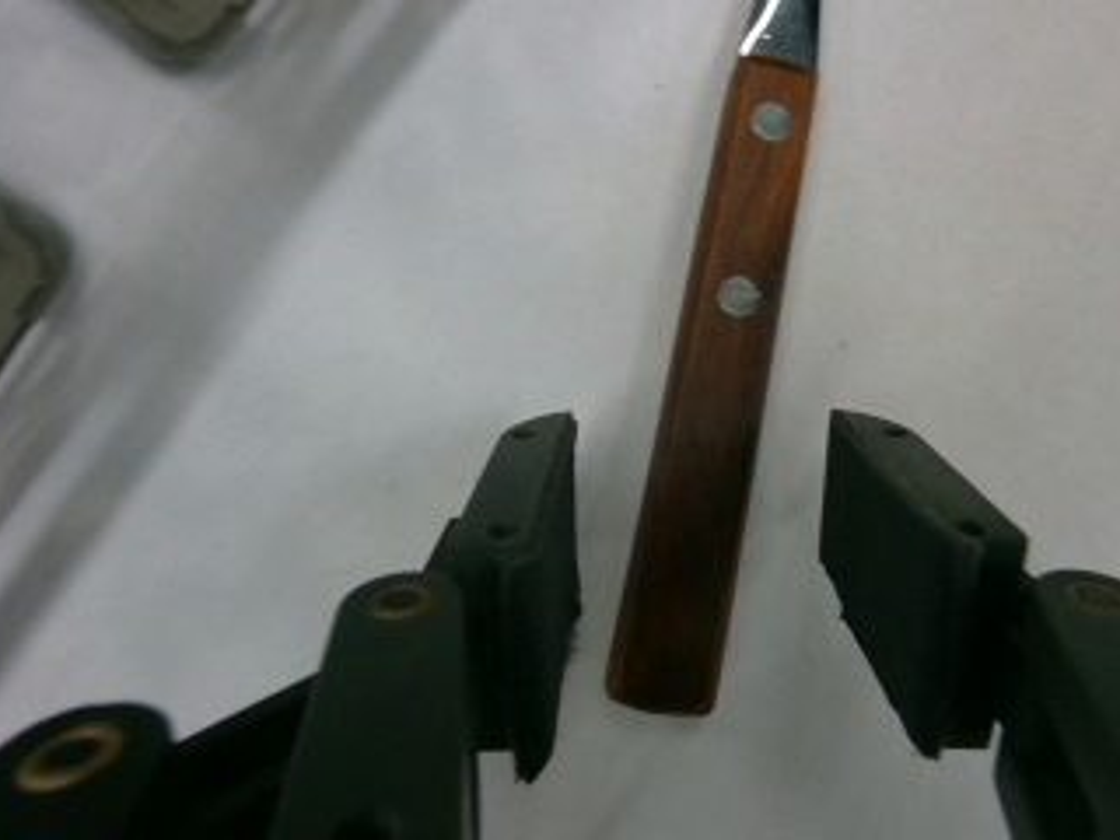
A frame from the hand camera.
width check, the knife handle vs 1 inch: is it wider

no

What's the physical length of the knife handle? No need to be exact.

4 inches

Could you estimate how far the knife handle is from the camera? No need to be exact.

5 inches

